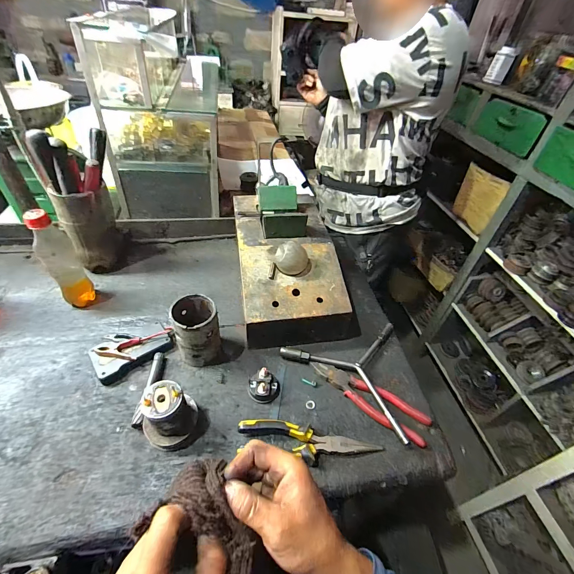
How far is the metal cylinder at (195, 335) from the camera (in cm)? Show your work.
Edge pixels: (187, 295), (207, 365)
Actual span ≈ 11.9 cm
Span in pixels = √((207 − 187)² + (365 − 295)²) = 73 px
Focal length ≈ 310 px
Distance = focal length × actual span ÷ span in pixels = 310 × 11.9 ÷ 73 = 50.5 cm
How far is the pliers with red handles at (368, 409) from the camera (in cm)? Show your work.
Edge pixels: (314, 369), (425, 441)
Actual span ≈ 20.8 cm
Span in pixels = √((425 − 314)² + (441 − 369)²) = 132 px
Distance = focal length × actual span ÷ span in pixels = 310 × 20.8 ÷ 132 = 48.8 cm
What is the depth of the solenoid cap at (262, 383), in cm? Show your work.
Edge pixels: (253, 375), (274, 399)
Actual span ≈ 5.0 cm
Span in pixels = √((274 − 253)² + (399 − 375)²) = 32 px
Distance = focal length × actual span ÷ span in pixels = 310 × 5.0 ÷ 32 = 48.4 cm
